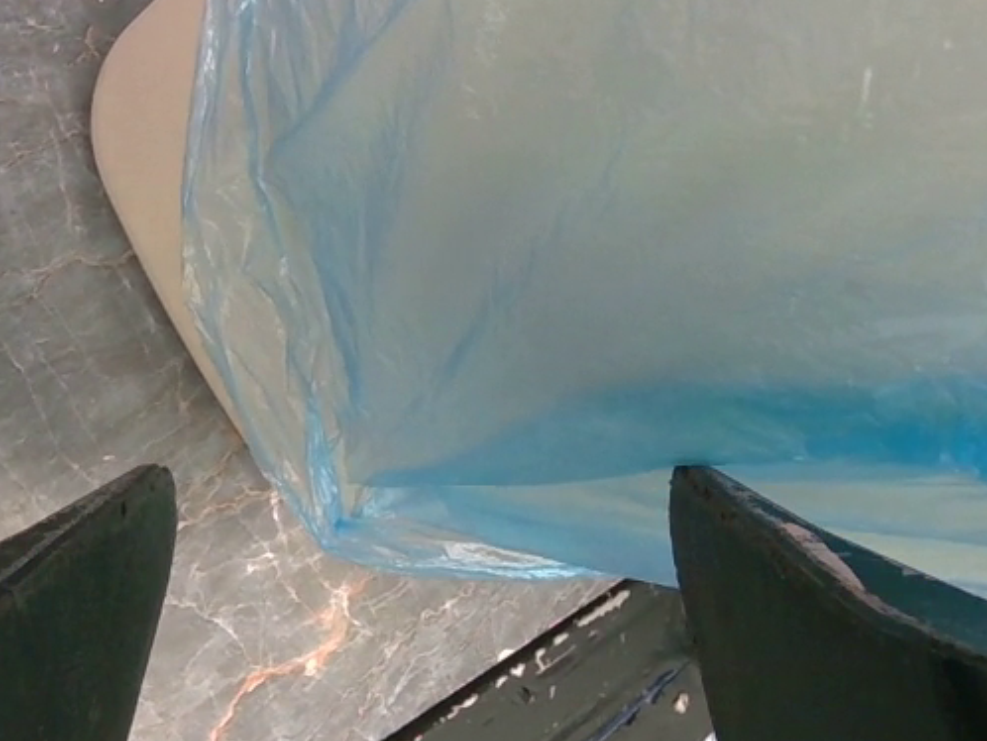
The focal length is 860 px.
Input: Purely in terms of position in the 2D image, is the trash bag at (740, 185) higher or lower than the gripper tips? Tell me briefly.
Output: The trash bag at (740, 185) is higher in the 2D image.
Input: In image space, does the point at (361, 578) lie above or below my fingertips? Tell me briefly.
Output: The point at (361, 578) appears below the fingertips in the picture.
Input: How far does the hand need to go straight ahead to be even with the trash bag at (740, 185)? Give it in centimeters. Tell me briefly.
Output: 2.6 centimetres or so.
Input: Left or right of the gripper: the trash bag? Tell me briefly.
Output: Right, judging by the image.
